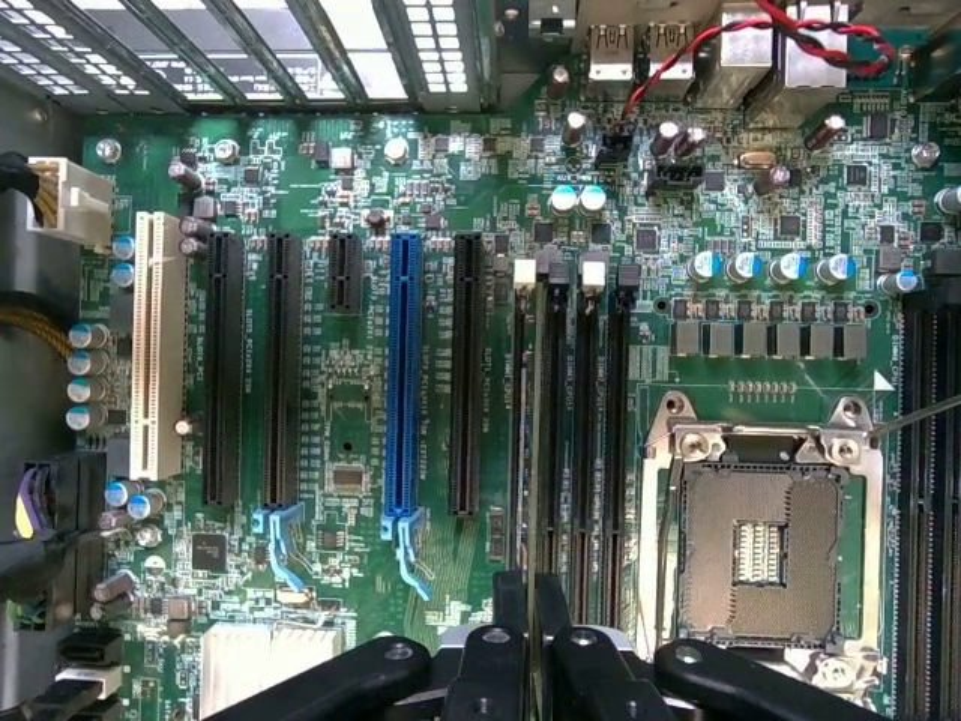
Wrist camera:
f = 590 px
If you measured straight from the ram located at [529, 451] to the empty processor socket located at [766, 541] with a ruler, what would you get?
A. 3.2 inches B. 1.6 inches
A
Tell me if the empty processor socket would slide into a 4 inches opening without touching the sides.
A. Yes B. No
A
